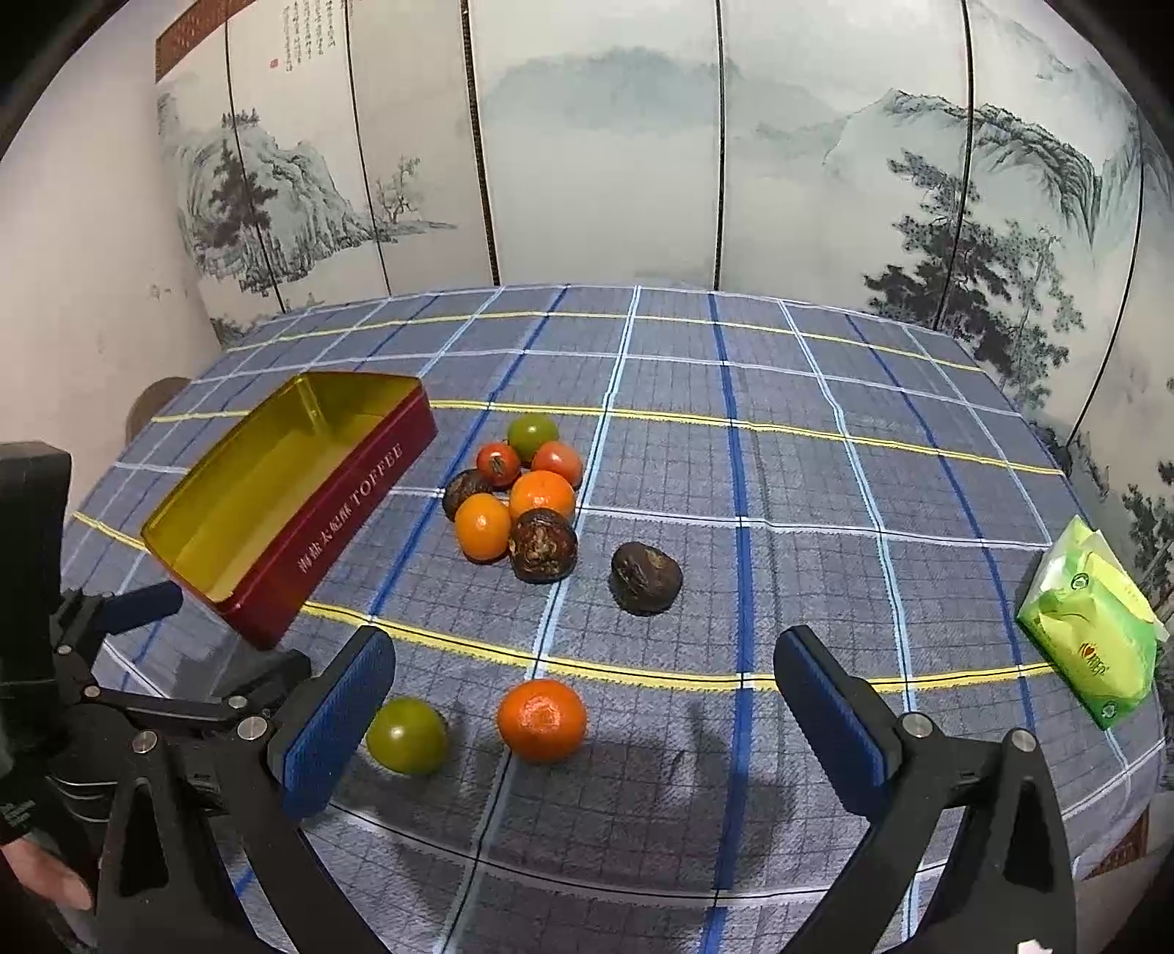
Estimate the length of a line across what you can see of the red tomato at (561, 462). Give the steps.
True size ≈ 3.2 cm
Opposite edges: (537, 451), (582, 471)
Apparent size = √((582 - 537)² + (471 - 451)²) = 49 px
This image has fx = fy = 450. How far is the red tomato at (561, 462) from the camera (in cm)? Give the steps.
Distance from the camera = focal length × true size / apparent size = 450 × 3.2 / 49 = 29.4 cm
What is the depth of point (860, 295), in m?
0.727
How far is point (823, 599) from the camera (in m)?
0.230
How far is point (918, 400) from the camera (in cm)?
37.8
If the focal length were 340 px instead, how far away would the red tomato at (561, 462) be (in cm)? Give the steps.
Distance from the camera = focal length × true size / apparent size = 340 × 3.2 / 49 = 22.2 cm
